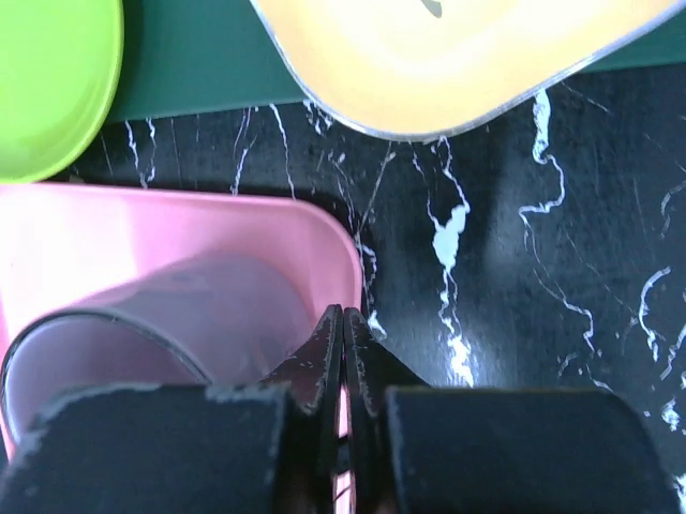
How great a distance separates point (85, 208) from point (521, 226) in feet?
0.691

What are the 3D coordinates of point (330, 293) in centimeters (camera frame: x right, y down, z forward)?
(-0.8, 1.5, 19.7)

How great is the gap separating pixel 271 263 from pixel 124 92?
0.342 ft

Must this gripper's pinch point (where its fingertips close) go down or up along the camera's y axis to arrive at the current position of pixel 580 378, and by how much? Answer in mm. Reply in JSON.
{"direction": "down", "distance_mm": 33}

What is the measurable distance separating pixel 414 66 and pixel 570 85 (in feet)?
0.194

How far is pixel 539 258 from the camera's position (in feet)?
0.575

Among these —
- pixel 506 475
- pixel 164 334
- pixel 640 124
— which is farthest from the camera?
pixel 640 124

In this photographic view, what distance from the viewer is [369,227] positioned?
18.7 centimetres

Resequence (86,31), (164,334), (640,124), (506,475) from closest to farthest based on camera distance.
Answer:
(506,475)
(164,334)
(640,124)
(86,31)

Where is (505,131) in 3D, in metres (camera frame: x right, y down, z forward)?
(0.062, -0.052, 0.165)

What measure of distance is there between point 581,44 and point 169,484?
148 mm

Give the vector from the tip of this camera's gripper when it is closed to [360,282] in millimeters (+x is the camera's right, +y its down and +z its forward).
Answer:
(8, -10, 36)

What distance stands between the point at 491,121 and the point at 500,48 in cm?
2.9

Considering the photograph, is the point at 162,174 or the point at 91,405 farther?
the point at 162,174

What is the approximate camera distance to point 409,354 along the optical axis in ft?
0.655

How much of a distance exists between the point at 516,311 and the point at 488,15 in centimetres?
11.7

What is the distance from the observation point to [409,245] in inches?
7.31

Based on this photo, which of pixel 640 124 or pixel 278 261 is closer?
pixel 640 124

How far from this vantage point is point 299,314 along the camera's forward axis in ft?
0.633

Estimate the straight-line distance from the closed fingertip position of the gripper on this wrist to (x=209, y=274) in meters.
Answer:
0.059

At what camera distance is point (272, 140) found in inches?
7.32

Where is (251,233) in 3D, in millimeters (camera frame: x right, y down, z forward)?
(-45, -13, 197)

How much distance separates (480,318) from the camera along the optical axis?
188 mm

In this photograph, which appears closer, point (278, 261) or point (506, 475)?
point (506, 475)

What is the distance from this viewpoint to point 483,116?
0.131m

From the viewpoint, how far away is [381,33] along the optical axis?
6.18 inches

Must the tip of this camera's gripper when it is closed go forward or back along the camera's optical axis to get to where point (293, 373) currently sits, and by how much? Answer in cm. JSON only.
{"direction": "back", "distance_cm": 6.1}
